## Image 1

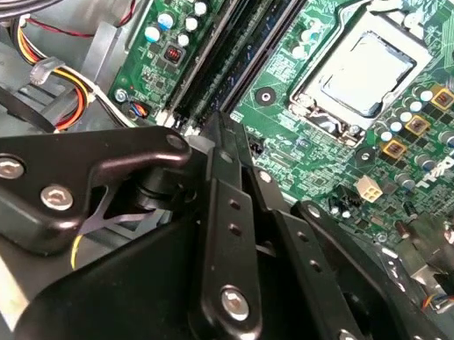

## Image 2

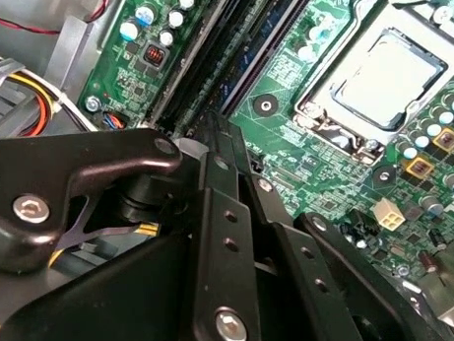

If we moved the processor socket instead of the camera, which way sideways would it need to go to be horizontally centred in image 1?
left

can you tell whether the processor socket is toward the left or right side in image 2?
right

